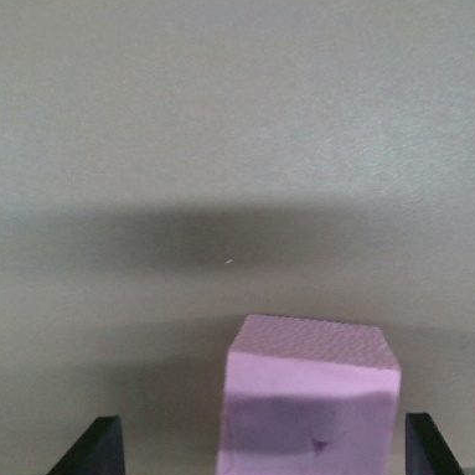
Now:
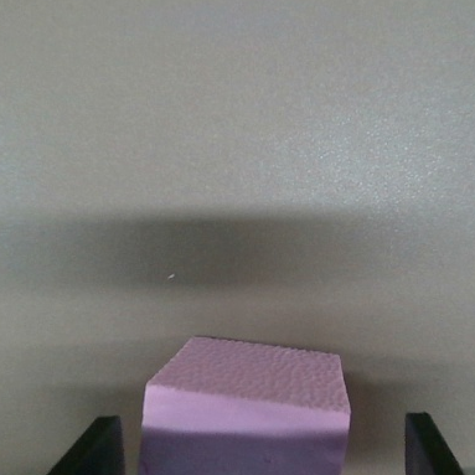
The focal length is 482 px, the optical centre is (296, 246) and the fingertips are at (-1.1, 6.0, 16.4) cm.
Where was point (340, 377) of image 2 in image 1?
[385, 344]
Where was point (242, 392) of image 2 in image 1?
[308, 356]
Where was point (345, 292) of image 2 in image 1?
[382, 271]
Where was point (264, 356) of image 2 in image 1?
[316, 329]
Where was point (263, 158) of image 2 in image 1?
[309, 154]
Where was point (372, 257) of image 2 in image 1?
[406, 240]
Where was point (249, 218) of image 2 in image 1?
[297, 208]
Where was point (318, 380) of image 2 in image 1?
[367, 346]
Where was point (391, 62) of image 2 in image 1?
[421, 67]
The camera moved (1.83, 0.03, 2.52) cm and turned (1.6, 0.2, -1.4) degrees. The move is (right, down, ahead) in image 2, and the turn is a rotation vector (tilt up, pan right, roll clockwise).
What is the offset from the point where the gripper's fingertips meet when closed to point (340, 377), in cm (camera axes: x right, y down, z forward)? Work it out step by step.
Match in image 1: (385, 344)
Lens distortion: small
Corrected for the turn = (385, 344) rotated by (-1.6, -0.2, 1.4) degrees = (381, 360)
Parallax in x = 381 − 340 = 41 px
Pixels from centre = 381 − 296 = 85 px
Depth = (focal length × move right − pixels from centre × move ahead) / parallax = (482 × 1.83 − 85 × 2.52) / 41 = (882.06 − 214.2) / 41 = 667.86 / 41 = 16.3 cm
Right of the camera = (x − centre x) × depth / focal length = (340 − 296) × 16.3 / 482 = 1.5 cm
Down from the camera = (y − centre y) × depth / focal length = (377 − 246) × 16.3 / 482 = 4.4 cm
Offset = (right, down, depth) − fingertips = (1.5, 4.4, 16.3) − (-1.1, 6.0, 16.4) = (2.6, -1.6, -0.1) cm
Between the fingers? maybe
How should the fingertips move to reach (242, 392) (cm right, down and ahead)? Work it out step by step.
Match in image 1: (308, 356)
Lens distortion: small
Corrected for the turn = (308, 356) rotated by (-1.6, -0.2, 1.4) degrees = (304, 370)
Parallax in x = 304 − 242 = 62 px
Pixels from centre = 304 − 296 = 8 px
Depth = (focal length × move right − pixels from centre × move ahead) / parallax = (482 × 1.83 − 8 × 2.52) / 62 = (882.06 − 20.16) / 62 = 861.9 / 62 = 13.9 cm
Right of the camera = (x − centre x) × depth / focal length = (242 − 296) × 13.9 / 482 = -1.6 cm
Down from the camera = (y − centre y) × depth / focal length = (392 − 246) × 13.9 / 482 = 4.2 cm
Offset = (right, down, depth) − fingertips = (-1.6, 4.2, 13.9) − (-1.1, 6.0, 16.4) = (-0.5, -1.8, -2.5) cm
Between the fingers? no
